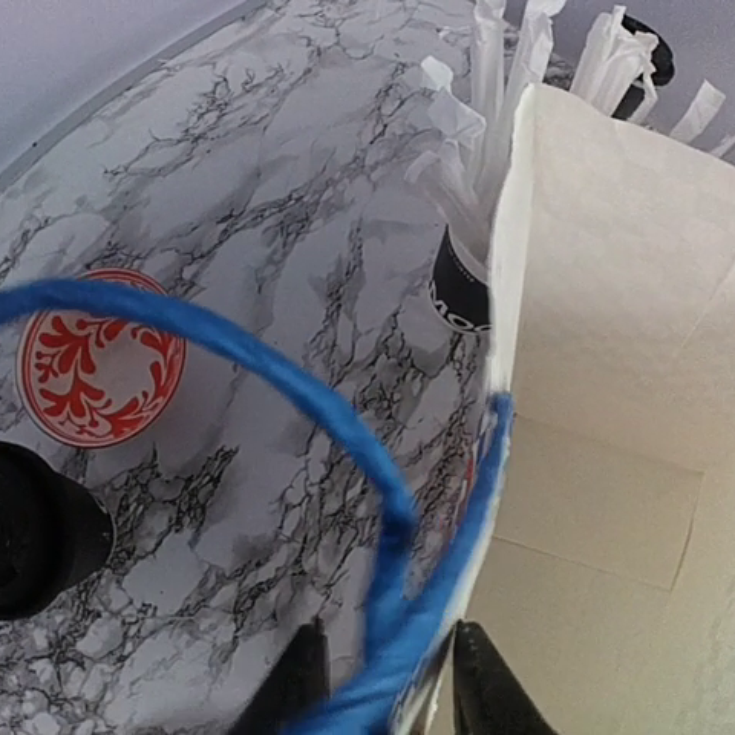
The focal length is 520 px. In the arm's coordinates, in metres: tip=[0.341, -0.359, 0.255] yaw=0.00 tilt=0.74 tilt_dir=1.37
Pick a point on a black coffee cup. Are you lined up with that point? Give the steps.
Black coffee cup: at (16, 532)
Where the gripper would land if lowered straight down: (324, 567)
Error right in the image ≈ -0.151 m
Error up in the image ≈ 0.014 m
Image right, in the arm's axes = (cos(yaw), sin(yaw)) = (cos(0.00), sin(0.00)) = (1.000, 0.000)
Image up, in the arm's axes = (-sin(yaw), cos(yaw)) = (0.000, 1.000)
Move = error right × image right + error up × image up = -0.151 × (1.000, 0.000) + 0.014 × (0.000, 1.000) = (-0.151, 0.014) m
New position = tip + move = (0.341, -0.359) + (-0.151, 0.014) = (0.190, -0.345) m
Length of the move = √((-0.151)² + 0.014²) = 0.152 m
Lined up (within 0.02 m)? 0.152 ≥ 0.02, so no
